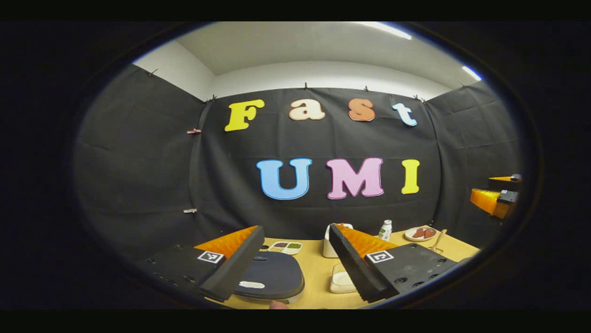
If I'm looking through this camera, how far away is point (273, 67), in inches?

40

I want to know how far point (270, 169) is from the camera. [inches]

34

Depth estimate for point (375, 65), please. [inches]

39

Give the depth of point (405, 89) relative to the camera. [inches]

37

